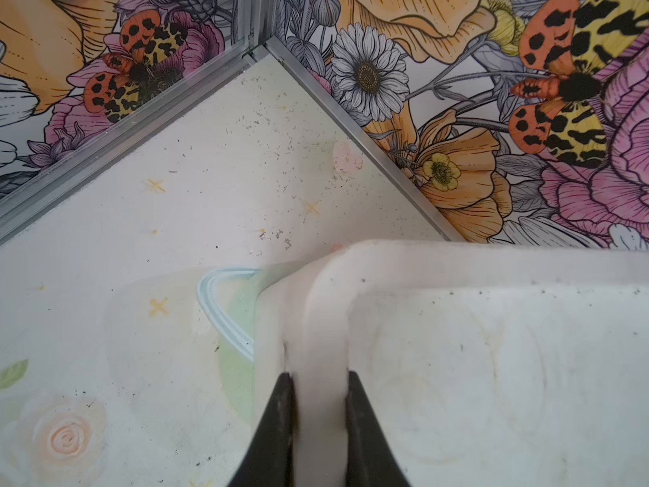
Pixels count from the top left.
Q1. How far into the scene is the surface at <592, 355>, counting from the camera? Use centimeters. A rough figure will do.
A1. 15

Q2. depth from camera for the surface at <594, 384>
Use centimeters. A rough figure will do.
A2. 14

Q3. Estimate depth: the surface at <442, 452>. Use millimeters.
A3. 124

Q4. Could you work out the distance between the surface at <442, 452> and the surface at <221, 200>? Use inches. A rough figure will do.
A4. 13

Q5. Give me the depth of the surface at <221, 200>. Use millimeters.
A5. 347

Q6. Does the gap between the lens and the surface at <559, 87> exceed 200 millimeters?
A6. yes

